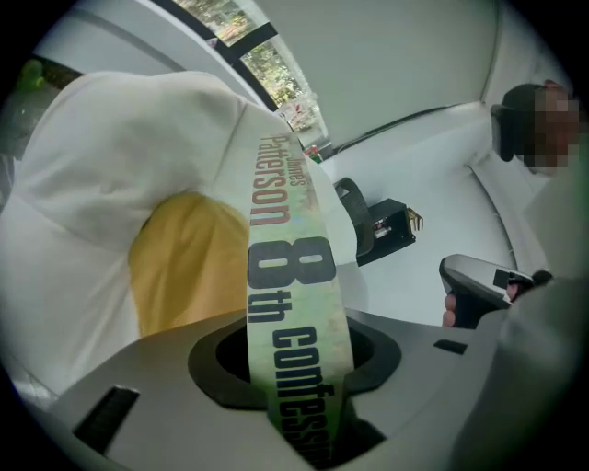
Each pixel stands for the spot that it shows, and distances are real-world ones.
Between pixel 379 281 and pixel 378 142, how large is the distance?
155.4 cm

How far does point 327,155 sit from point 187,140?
3.661 feet

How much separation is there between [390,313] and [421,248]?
91.0 cm

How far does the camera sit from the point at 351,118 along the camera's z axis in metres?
0.755

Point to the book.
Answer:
[285, 268]

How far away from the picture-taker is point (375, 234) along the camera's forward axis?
1.292 m

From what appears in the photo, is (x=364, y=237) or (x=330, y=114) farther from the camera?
(x=364, y=237)

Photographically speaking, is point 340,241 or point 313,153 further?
point 313,153

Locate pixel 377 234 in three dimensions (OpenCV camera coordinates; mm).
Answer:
(832, -20, 1273)

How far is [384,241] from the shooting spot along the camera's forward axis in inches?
51.80

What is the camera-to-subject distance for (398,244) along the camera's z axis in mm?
1249

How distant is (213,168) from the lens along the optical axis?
24.2 centimetres

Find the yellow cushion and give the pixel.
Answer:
(179, 268)

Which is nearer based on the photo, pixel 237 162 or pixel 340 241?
pixel 237 162

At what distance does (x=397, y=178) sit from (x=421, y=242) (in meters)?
0.921

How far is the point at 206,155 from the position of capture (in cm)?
21.3

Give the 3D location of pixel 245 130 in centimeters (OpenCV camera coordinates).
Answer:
(-12.1, -26.1, 28.3)

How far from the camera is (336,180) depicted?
101.2cm

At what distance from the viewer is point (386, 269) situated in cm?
156.1
